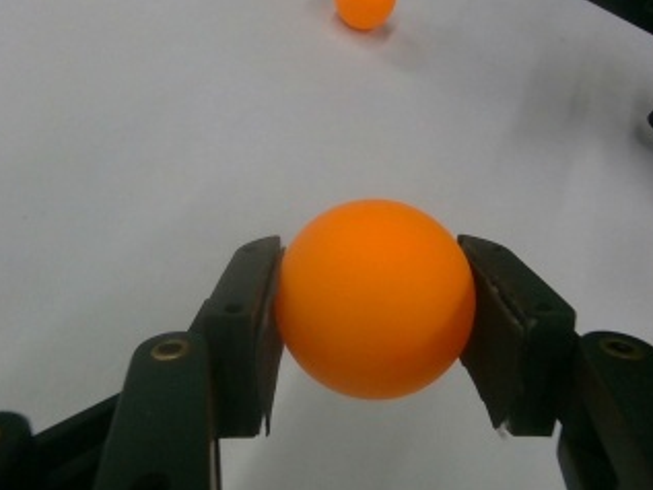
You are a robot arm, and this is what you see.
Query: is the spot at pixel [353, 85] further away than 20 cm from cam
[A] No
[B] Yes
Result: [B]
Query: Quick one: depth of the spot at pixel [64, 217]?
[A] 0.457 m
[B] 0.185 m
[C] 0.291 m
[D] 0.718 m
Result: [B]
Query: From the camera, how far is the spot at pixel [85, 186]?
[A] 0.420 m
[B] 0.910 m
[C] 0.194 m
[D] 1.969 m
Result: [C]
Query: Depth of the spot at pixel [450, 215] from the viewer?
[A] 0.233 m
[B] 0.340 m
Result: [A]
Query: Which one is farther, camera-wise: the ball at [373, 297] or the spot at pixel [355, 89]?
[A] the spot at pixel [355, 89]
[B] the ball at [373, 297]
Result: [A]
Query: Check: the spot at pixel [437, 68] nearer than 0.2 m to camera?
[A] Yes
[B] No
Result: [B]
